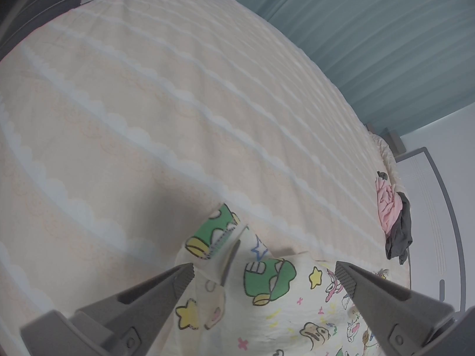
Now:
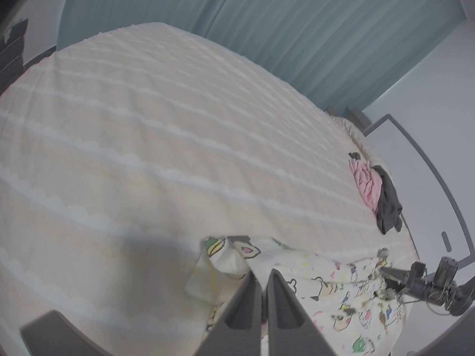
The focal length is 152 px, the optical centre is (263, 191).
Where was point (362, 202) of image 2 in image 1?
[378, 220]
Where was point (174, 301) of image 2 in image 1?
[185, 236]
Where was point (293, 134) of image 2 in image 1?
[332, 132]
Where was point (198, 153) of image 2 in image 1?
[247, 113]
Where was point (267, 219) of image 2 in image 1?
[294, 194]
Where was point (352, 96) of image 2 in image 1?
[395, 119]
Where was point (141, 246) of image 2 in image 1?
[171, 171]
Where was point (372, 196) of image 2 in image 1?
[388, 218]
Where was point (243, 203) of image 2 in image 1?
[277, 171]
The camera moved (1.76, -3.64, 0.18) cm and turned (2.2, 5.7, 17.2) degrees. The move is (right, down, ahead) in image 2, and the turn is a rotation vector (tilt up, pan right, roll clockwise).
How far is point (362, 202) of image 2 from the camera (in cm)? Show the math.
In image 1: (378, 220)
Lens distortion: too large to triangulate
Depth ≈ 50.8 cm
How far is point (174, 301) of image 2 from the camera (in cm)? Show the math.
In image 1: (185, 236)
Lens distortion: too large to triangulate
Depth ≈ 10.1 cm
